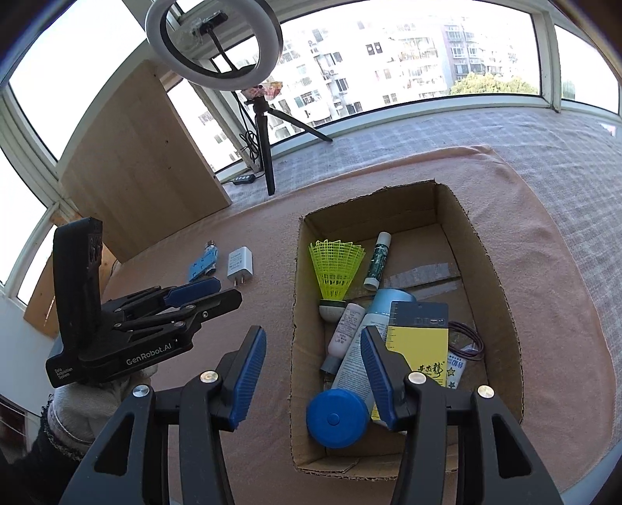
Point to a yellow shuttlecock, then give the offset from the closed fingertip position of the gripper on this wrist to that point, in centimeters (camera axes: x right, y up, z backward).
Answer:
[335,268], offset (2.2, 3.8, -10.7)

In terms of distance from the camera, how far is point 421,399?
6.3 centimetres

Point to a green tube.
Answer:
[377, 260]

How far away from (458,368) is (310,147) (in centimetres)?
53.4

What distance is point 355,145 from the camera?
449 mm

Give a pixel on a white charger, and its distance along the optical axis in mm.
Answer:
(240, 265), 338 mm

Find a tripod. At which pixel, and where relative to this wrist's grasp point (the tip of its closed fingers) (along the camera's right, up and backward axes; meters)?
(264,128), offset (-0.091, 0.305, -0.265)

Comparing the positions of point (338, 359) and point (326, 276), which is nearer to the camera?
point (338, 359)

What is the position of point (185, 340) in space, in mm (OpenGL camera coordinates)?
(-83, -46, -137)

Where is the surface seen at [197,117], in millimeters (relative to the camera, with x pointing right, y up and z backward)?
(-285, 377, -458)

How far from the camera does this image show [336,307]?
0.237 m

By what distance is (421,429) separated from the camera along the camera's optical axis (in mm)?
51

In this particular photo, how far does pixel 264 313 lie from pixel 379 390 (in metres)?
0.238

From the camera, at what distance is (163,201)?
1.637 feet

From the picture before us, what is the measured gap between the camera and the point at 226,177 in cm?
58.5

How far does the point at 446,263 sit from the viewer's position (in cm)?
23.1

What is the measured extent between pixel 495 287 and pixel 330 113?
1.744 ft

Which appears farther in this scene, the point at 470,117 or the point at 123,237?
the point at 123,237

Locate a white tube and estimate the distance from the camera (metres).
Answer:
(346, 330), 0.223 metres

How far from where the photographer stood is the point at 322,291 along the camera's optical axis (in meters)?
0.250

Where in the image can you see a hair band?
(471, 333)

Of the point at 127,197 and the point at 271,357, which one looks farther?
the point at 127,197

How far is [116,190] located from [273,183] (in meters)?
0.464
